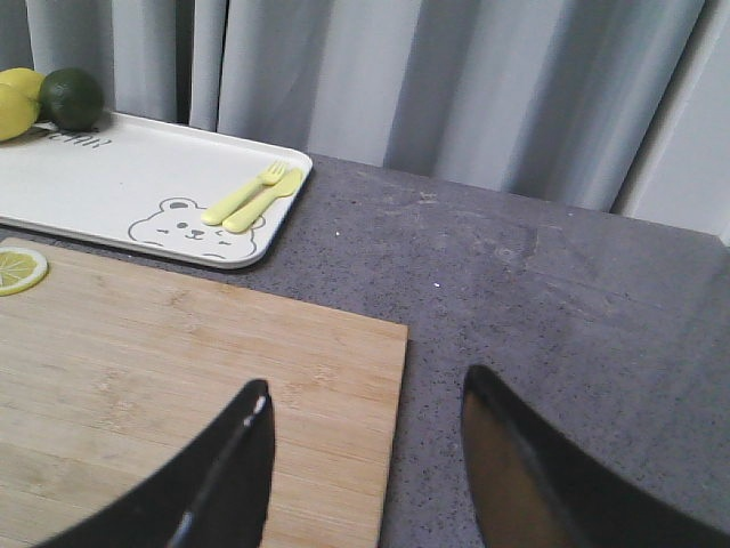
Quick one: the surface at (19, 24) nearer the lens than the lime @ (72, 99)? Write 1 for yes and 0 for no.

0

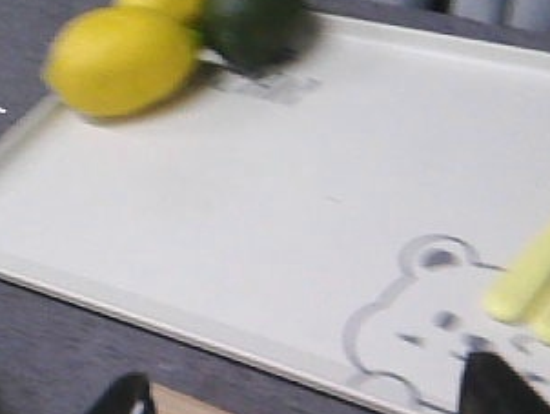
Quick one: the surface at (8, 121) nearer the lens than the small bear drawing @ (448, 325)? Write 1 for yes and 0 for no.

0

